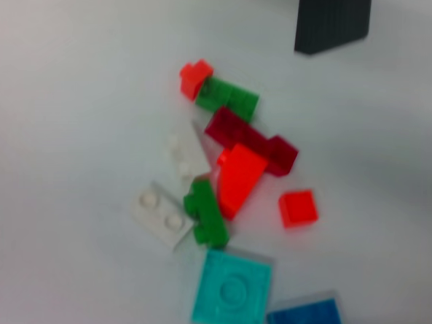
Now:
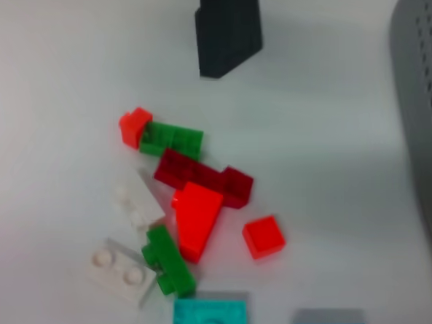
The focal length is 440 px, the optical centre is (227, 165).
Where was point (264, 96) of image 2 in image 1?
[325, 69]
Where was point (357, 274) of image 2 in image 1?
[380, 260]
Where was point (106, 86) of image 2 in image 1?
[173, 32]
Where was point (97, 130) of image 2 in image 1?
[159, 75]
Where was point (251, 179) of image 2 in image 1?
[296, 151]
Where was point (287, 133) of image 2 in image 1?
[340, 111]
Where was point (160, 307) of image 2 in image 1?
[192, 253]
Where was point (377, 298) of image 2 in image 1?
[394, 287]
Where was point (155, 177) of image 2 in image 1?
[206, 132]
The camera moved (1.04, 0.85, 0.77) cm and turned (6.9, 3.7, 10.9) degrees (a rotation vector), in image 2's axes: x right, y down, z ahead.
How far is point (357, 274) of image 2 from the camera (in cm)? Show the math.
Match in image 1: (380, 260)
Lens distortion: small
Without the rotation = (380, 260) rotated by (-6.9, -3.7, -10.9) degrees = (373, 285)
Parallax in x = 373 − 357 = 16 px
Pixels from centre = 373 − 227 = 146 px
Depth = (focal length × move right − pixels from centre × move ahead) ÷ parallax = (440 × 1.04 − 146 × 0.77) ÷ 16 = (457.6 − 112.42) ÷ 16 = 345.18 ÷ 16 = 21.6 cm
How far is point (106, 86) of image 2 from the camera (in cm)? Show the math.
Match in image 1: (173, 32)
Lens distortion: small
Without the rotation = (173, 32) rotated by (-6.9, -3.7, -10.9) degrees = (127, 102)
Parallax in x = 127 − 106 = 21 px
Pixels from centre = 127 − 227 = -100 px
Depth = (focal length × move right − pixels from centre × move ahead) ÷ parallax = (440 × 1.04 − (-100) × 0.77) ÷ 21 = (457.6 − (-77)) ÷ 21 = 534.6 ÷ 21 = 25.5 cm
